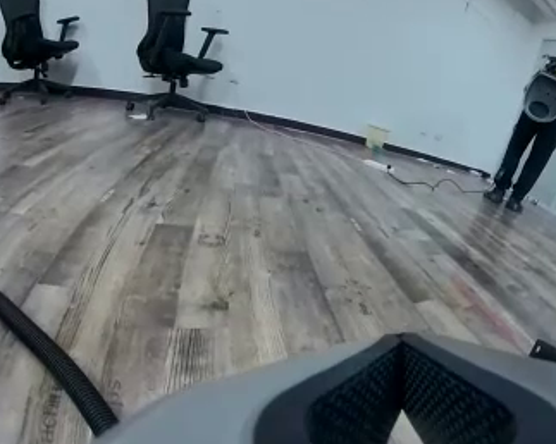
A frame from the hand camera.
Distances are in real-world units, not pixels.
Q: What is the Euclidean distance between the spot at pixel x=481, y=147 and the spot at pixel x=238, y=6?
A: 3.55 m
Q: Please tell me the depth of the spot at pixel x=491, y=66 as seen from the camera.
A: 2.31 m
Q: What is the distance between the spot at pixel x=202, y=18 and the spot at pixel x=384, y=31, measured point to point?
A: 1.80 m
